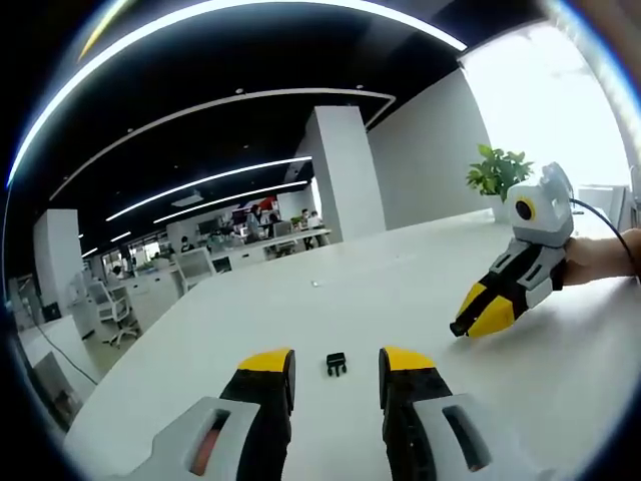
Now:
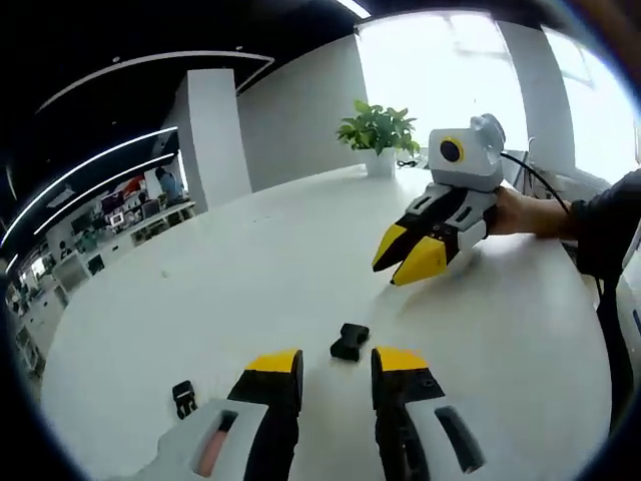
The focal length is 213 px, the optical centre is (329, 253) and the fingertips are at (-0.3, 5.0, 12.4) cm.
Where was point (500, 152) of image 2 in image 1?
[570, 203]
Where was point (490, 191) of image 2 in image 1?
[560, 247]
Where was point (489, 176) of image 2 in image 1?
[557, 232]
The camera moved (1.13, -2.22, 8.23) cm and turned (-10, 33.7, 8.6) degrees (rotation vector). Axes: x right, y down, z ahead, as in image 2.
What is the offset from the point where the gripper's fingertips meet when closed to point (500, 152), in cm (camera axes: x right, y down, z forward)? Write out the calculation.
In image 1: (570, 203)
Lens distortion: too large to triangulate
Depth ≈ 14.0 cm
Right of the camera ≈ 16.7 cm
Down from the camera ≈ -9.8 cm
Offset = (right, down, depth) − fingertips = (16.7, -9.8, 14.0) − (-0.3, 5.0, 12.4) = (17.0, -14.8, 1.6) cm
Is that point where the fingertips would close? no
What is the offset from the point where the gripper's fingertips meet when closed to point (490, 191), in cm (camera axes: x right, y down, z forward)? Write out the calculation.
In image 1: (560, 247)
Lens distortion: too large to triangulate
Depth ≈ 15.6 cm
Right of the camera ≈ 15.5 cm
Down from the camera ≈ -5.9 cm
Offset = (right, down, depth) − fingertips = (15.5, -5.9, 15.6) − (-0.3, 5.0, 12.4) = (15.8, -10.9, 3.2) cm
Is that point where the fingertips would close? no
